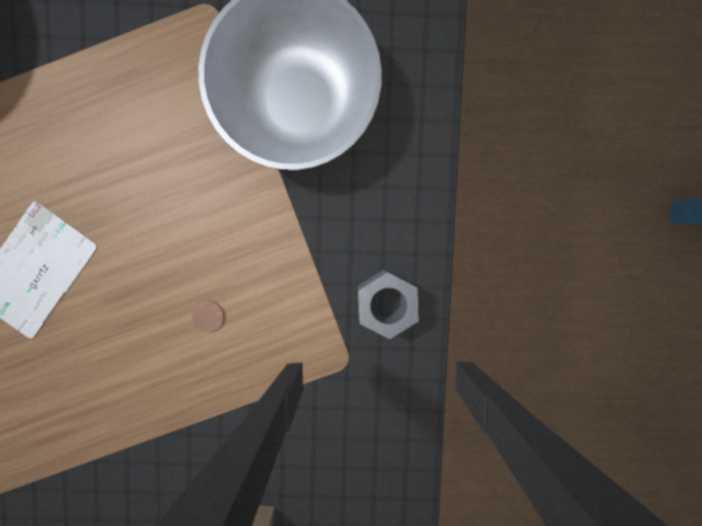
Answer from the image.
1. What is the depth value of the nut at (395, 319), in centimetres?
18.1cm
2. The bowl at (290, 79) is how far from the camera, in centimetres?
18.0cm
3. More than 10cm between the camera and the card at (38, 267)?
Yes
4. What's the distance to the spot at (227, 92) from the camera position, in centimetres?
16.9cm
5. Which is nearer to us in this shot, the spot at (449, 491) or the spot at (271, 321)?
The spot at (271, 321)
6. Depth of the spot at (530, 151) minus depth of the spot at (132, 21), in centimetres?
88.7cm
